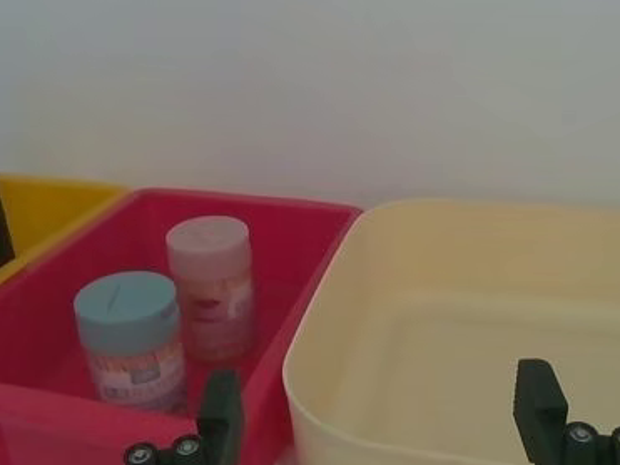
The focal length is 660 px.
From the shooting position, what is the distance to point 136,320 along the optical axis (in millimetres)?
311

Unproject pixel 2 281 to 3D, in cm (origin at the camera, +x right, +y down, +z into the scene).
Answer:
(-17.0, 2.8, 37.4)

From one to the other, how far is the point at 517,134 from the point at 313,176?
0.16 m

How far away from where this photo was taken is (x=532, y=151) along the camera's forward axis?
18.77 inches

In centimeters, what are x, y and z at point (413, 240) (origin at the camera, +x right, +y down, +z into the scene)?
(7.2, 0.5, 45.1)

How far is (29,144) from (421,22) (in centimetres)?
36.2

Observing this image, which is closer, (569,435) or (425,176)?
(569,435)

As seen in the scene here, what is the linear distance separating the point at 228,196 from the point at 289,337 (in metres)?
0.18

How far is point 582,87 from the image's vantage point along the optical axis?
0.45 metres

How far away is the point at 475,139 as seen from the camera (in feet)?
1.59

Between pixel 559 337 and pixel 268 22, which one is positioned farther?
pixel 268 22

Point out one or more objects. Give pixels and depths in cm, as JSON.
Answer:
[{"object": "cream plastic tub", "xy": [615, 320], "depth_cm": 43.3}]

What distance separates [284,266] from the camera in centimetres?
47.5

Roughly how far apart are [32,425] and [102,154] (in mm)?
341

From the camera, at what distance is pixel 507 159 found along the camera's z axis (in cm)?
48.5

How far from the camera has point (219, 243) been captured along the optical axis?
15.00 inches

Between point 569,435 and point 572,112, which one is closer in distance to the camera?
point 569,435

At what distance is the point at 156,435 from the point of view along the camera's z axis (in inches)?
10.32
